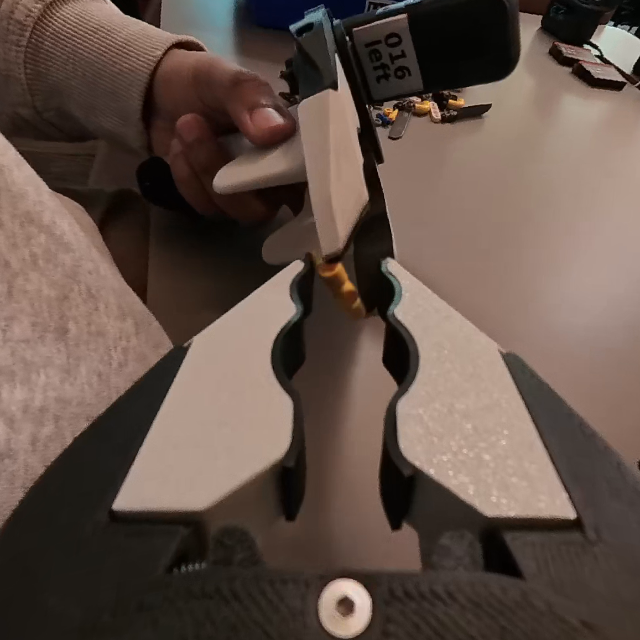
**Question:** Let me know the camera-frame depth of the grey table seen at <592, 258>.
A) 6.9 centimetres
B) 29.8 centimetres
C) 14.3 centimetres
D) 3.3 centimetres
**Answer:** B

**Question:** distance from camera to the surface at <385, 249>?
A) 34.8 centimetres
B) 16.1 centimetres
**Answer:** B

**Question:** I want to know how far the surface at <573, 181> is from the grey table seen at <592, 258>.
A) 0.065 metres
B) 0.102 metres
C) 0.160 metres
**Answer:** B

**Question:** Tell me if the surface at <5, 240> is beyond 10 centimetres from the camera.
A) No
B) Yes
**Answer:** B

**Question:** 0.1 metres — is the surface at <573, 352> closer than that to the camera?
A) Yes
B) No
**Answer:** B

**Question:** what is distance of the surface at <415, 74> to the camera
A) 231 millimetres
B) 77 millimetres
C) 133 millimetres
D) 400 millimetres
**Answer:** A

